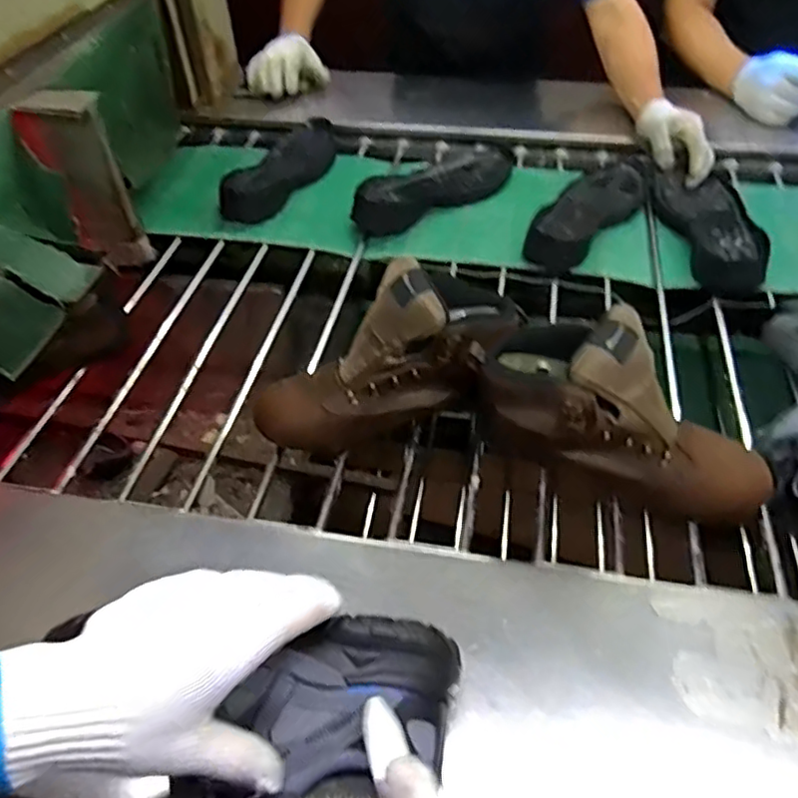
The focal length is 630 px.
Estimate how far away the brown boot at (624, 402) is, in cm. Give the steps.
Endpoints: (537, 322), (713, 524)
Actual span ≈ 24.5 cm
Apparent span = √((713 - 537)² + (524 - 322)²) = 268 px
Distance = focal length · actual span / apparent span = 630 · 24.5 / 268 = 57.6 cm
